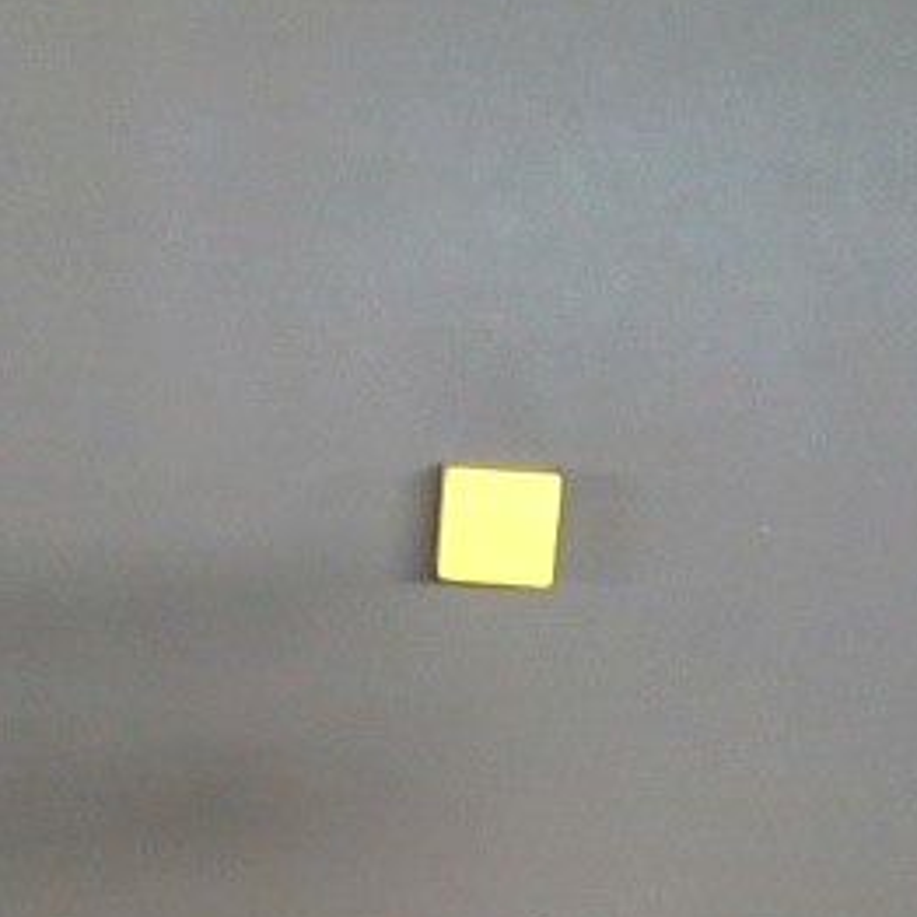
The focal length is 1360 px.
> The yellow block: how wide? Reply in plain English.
I'd estimate 0.051 metres.
